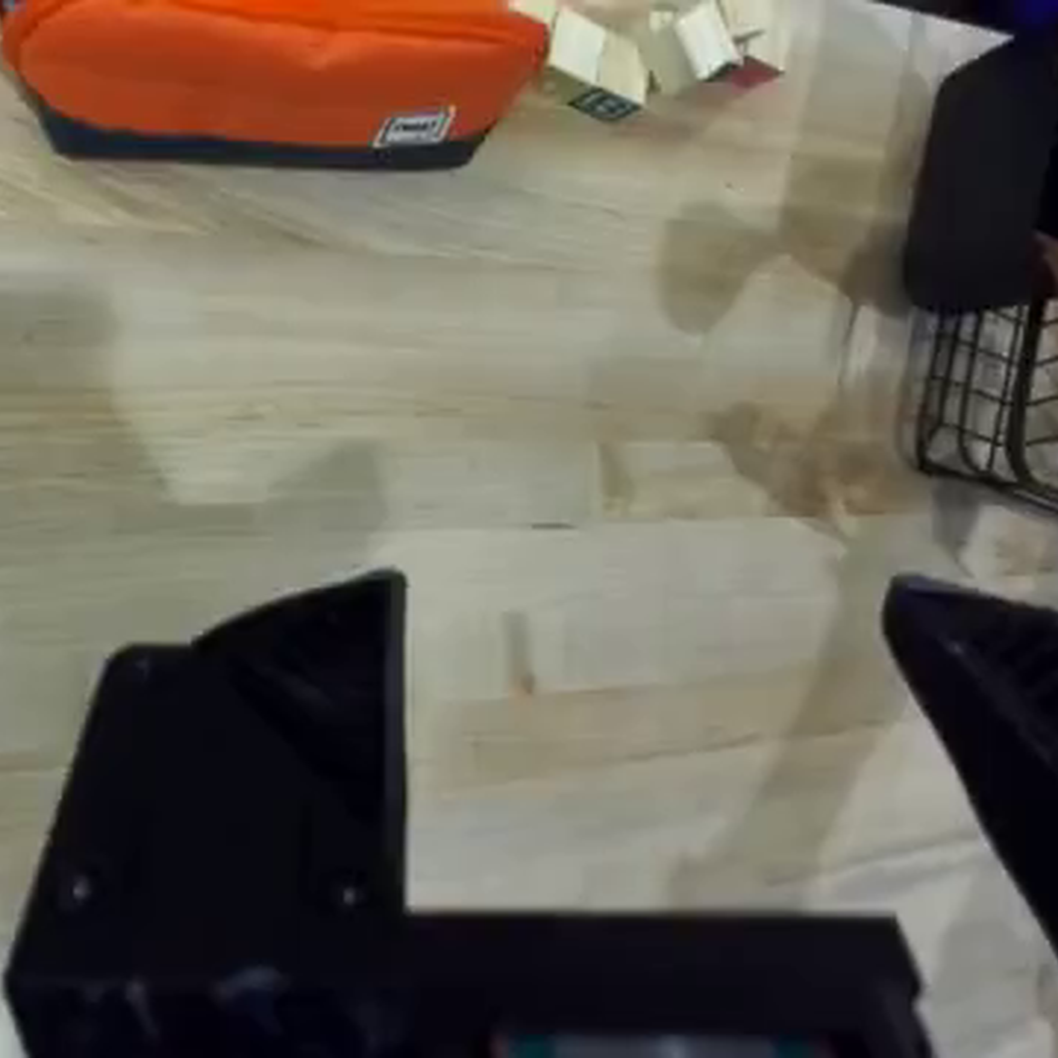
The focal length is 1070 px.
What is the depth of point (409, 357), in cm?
53.9
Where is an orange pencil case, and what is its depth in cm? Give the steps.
Position in the image: (268, 83)
Endpoints: (24, 83), (524, 83)
Size in the image = 524 − 24 = 500 px
Physical size ≈ 21.4 cm
Depth = focal length × physical size / size in the image = 1070 × 21.4 / 500 = 45.8 cm
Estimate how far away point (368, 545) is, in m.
0.533
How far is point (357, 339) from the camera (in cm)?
52.7
